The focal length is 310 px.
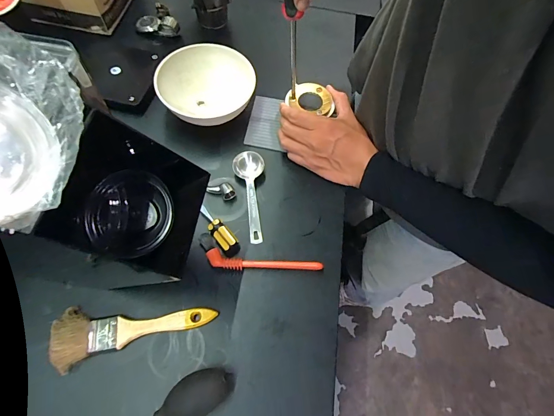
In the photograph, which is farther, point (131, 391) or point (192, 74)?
point (192, 74)

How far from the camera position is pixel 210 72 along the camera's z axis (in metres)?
0.492

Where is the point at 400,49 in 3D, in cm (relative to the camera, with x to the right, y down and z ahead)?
(10.6, -13.6, 26.9)

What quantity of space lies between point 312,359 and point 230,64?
435mm

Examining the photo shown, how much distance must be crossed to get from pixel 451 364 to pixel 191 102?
1379 mm

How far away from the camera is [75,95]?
22.4cm

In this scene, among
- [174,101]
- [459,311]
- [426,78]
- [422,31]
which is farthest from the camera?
[459,311]

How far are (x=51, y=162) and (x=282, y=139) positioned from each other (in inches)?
11.47

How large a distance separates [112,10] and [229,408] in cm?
64.7

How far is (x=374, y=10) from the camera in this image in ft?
2.619

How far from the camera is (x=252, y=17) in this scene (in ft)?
2.166

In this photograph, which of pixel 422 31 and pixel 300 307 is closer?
pixel 422 31

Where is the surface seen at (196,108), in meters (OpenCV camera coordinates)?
(-0.128, -0.158, 0.497)

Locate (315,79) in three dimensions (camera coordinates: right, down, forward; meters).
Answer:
(0.075, -0.251, 0.612)

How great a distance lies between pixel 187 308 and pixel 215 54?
0.376 metres

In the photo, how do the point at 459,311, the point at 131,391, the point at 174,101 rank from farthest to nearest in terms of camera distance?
the point at 459,311 → the point at 174,101 → the point at 131,391

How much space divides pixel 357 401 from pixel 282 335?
1.035m

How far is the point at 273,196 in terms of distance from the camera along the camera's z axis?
1.458ft

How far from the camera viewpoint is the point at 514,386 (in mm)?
1218

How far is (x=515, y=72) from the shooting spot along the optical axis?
19.0cm

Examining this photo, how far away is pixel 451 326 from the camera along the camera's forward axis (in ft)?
4.275

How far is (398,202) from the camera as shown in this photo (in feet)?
1.374
